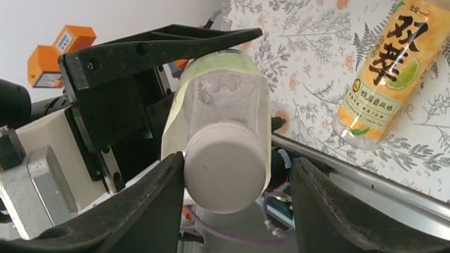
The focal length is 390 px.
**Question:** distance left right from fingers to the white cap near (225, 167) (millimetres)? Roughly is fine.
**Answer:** left: 4mm

